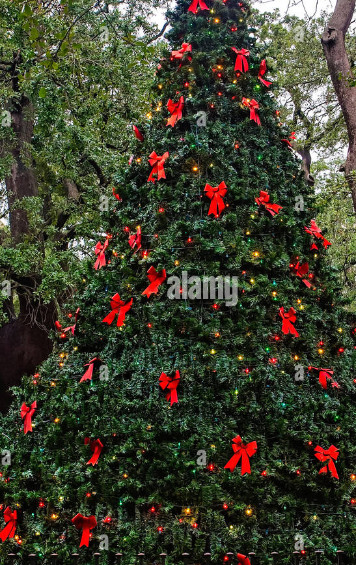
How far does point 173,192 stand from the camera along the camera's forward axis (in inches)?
283

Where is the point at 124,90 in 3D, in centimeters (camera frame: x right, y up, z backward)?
(-102, 366, -1419)

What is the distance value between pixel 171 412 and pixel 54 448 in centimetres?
130

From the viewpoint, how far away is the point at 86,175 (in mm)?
14284

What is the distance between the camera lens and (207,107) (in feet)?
24.7

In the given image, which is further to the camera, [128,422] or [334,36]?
[334,36]

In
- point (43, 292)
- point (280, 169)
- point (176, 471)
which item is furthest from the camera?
point (43, 292)

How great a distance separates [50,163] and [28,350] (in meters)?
3.70

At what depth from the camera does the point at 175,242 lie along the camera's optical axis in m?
6.93

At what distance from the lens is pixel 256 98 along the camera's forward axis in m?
7.76

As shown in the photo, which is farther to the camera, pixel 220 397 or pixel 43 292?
pixel 43 292

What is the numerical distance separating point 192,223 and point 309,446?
7.76ft

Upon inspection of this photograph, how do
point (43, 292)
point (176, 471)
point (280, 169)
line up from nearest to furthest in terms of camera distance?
point (176, 471), point (280, 169), point (43, 292)

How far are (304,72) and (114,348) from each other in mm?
15199

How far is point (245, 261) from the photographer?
7.01 meters

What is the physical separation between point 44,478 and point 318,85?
1609cm

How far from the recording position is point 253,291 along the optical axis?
22.7 ft

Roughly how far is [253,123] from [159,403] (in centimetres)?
311

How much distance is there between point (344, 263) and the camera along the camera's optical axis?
1949 centimetres

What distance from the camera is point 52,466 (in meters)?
6.74

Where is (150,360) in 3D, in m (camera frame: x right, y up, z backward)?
(-0.25, -0.73, -6.77)

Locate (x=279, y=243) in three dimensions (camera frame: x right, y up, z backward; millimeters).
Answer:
(1013, 388, -7253)
